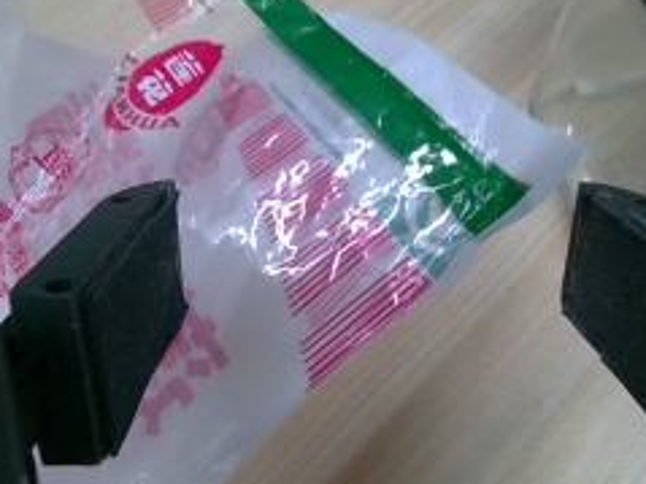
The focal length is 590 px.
how far between the spot at (182,252) and the bag located at (212,152)
Answer in millimeters. Roughly is fine.
about 23 mm
distance from the spot at (82,379) to the spot at (239,104) in millimeters? Roughly is fine.
about 69 mm
What's the depth of the bag located at (212,152) in this frame in millimeters? Roughly is fine.
about 117 mm
Tell me the distance between the spot at (550,428) and the spot at (504,185). Answer in millimeters. Roughly is fine.
about 73 mm
What distance is the spot at (41,152) from the camera at in millimeters? Roughly is fine.
about 127 mm
The spot at (82,379) or the spot at (550,428): which one is nearer the camera?
the spot at (82,379)
